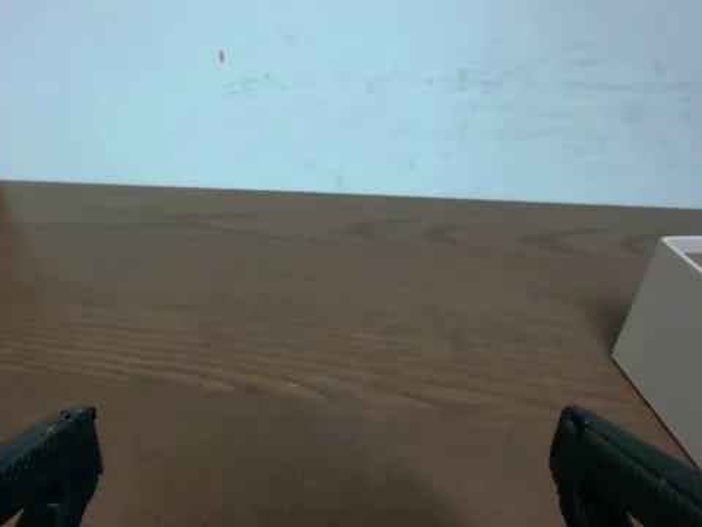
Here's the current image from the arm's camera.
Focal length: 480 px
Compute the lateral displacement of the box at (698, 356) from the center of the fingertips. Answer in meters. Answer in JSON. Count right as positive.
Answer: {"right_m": 0.221}
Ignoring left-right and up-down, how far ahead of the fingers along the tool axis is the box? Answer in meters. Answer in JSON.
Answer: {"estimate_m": 0.152}
